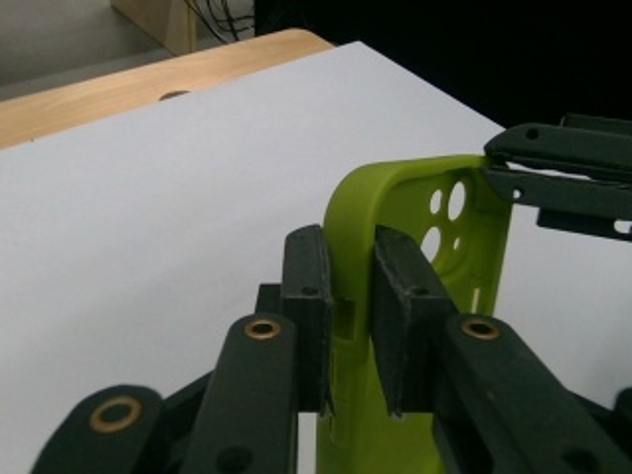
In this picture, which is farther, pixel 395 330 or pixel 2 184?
pixel 2 184

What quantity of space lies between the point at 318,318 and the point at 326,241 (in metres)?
0.030

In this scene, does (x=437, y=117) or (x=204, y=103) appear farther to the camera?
(x=437, y=117)

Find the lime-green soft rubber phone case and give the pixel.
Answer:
(397, 222)

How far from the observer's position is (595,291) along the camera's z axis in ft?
1.094

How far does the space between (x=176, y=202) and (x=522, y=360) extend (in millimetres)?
290

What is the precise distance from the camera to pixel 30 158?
1.044 ft

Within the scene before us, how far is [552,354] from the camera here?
0.288m

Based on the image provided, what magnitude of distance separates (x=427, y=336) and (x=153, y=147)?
1.079 ft

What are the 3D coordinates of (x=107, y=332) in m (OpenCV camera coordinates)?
(-0.120, 0.055, 0.242)

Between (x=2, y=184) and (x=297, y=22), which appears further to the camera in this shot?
(x=297, y=22)

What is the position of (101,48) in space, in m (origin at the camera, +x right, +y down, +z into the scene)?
(-0.812, -0.715, 1.588)

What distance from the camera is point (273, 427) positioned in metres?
0.051

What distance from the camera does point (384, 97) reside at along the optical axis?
0.470 m

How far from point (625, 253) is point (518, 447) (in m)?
0.397

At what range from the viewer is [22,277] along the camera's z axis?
25.4cm

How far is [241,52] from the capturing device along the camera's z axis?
1.720 feet

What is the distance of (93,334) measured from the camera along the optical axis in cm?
24.0
